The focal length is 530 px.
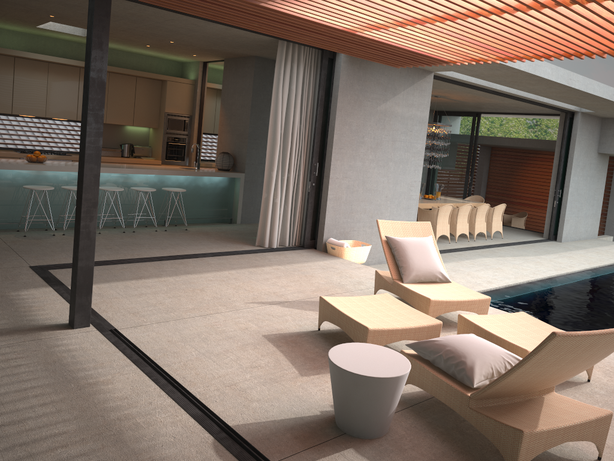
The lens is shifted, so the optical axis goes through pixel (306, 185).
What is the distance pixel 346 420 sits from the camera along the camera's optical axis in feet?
9.62

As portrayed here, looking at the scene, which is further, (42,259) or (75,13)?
(75,13)

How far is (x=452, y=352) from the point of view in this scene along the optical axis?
126 inches

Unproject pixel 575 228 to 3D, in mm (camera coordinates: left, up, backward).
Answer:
(-6980, -1100, -13752)

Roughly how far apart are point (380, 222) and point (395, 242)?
29 cm

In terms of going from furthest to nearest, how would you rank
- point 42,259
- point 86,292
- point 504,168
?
1. point 504,168
2. point 42,259
3. point 86,292

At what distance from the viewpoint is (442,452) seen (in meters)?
2.86

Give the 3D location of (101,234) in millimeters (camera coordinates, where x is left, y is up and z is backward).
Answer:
(2869, -676, -7404)

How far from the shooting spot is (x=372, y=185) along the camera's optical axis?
835 centimetres

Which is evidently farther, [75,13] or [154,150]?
[154,150]

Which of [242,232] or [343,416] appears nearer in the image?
[343,416]

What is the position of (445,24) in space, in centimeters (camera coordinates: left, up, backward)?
(-127, 148, -484)

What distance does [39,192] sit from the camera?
7094 mm

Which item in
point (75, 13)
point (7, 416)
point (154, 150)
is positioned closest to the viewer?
point (7, 416)

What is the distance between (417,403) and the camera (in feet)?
11.1

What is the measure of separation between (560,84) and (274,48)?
4.93 metres

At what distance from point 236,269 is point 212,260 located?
0.47 metres

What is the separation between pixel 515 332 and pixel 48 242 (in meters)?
5.49

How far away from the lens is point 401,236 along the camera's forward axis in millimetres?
5763

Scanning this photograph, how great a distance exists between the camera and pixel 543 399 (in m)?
3.13

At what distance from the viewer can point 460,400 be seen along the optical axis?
297 centimetres

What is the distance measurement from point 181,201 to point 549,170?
13866mm

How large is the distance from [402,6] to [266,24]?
179 centimetres
